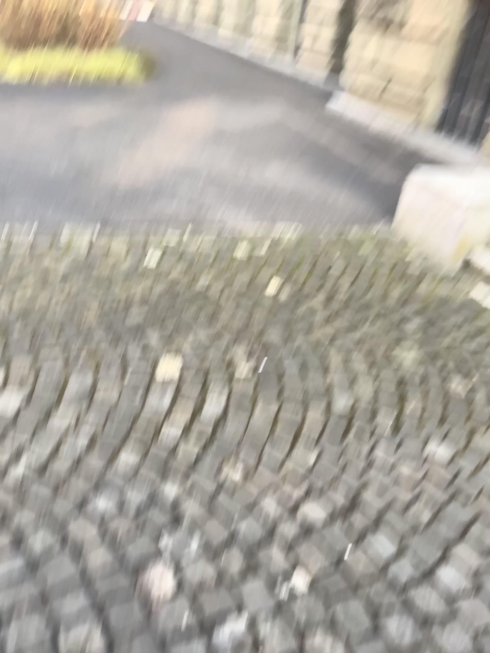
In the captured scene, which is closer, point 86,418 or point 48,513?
point 48,513

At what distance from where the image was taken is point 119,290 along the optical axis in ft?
8.41

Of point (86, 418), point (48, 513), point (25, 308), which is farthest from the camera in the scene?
point (25, 308)

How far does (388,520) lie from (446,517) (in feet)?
0.56

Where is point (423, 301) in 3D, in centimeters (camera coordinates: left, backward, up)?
(-91, -275, 9)

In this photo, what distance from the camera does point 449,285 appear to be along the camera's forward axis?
2.78 meters

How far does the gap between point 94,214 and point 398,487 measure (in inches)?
125

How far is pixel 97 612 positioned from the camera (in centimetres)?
128

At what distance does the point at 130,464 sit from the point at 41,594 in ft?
1.49

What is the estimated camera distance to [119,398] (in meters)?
1.91

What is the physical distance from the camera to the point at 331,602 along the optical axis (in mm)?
1431

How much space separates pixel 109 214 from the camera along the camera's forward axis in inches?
165

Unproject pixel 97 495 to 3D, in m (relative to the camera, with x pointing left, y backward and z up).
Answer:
(0.43, -1.58, -0.51)

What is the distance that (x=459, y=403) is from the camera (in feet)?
6.31

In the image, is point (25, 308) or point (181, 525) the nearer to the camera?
point (181, 525)

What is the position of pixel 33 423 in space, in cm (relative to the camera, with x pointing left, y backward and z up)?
(69, -176, -34)

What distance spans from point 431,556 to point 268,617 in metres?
0.53

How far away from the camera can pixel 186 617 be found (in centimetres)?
128

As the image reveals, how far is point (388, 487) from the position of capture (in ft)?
5.70

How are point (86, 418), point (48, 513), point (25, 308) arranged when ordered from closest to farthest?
point (48, 513), point (86, 418), point (25, 308)

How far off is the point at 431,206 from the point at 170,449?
234 centimetres

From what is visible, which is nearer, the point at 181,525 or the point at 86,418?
the point at 181,525

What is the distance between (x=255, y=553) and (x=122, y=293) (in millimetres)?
1454
